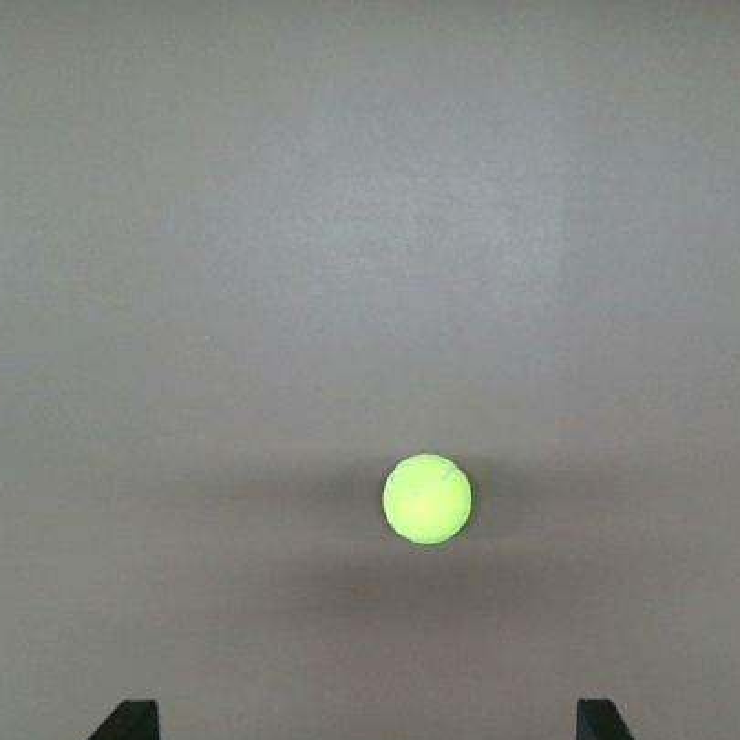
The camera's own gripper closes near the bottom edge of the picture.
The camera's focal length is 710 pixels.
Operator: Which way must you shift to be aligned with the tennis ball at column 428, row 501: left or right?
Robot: right
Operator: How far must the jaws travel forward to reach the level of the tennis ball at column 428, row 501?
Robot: 326 mm
